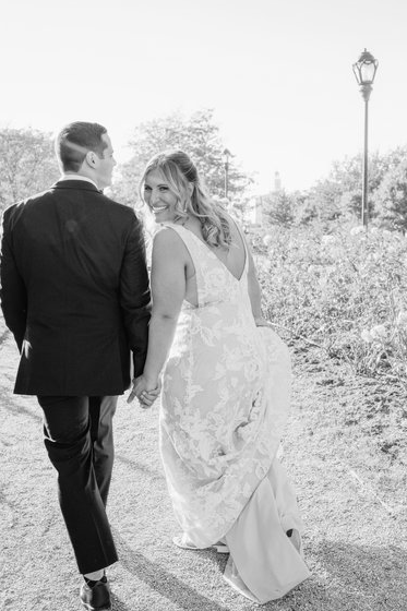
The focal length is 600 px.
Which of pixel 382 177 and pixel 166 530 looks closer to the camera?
pixel 166 530

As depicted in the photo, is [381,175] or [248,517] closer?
[248,517]

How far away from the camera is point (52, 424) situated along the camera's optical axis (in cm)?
246

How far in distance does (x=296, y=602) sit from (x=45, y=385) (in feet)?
4.61

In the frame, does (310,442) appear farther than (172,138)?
No

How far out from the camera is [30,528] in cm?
321

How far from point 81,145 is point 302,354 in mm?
4421

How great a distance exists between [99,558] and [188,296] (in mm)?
1196

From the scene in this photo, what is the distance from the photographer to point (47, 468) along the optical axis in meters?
4.02

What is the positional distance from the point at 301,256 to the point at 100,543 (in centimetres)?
753

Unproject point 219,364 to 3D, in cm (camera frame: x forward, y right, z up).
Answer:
(277, 8, -28)

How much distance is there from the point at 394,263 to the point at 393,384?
201cm

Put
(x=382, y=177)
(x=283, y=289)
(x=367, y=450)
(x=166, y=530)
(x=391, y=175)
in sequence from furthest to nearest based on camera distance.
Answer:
1. (x=382, y=177)
2. (x=391, y=175)
3. (x=283, y=289)
4. (x=367, y=450)
5. (x=166, y=530)

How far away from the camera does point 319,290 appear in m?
7.50

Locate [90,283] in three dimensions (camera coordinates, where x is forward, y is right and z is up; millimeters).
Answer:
(2419, -462, 91)

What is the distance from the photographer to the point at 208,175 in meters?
41.2

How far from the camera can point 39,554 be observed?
2952 mm

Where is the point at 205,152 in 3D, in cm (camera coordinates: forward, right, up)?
(4163, 15, 1073)

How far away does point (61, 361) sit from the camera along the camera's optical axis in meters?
2.44

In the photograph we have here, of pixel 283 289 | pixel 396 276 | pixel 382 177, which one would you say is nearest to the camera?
pixel 396 276

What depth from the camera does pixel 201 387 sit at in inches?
109

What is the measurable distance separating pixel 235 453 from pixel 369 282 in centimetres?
442

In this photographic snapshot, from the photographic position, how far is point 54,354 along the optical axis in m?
2.44
